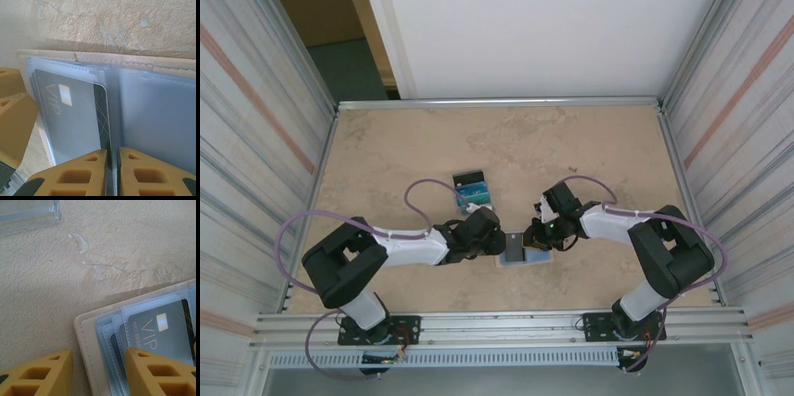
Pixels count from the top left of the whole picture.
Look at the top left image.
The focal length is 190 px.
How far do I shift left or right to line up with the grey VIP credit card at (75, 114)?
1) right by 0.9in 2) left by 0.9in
2) left by 0.9in
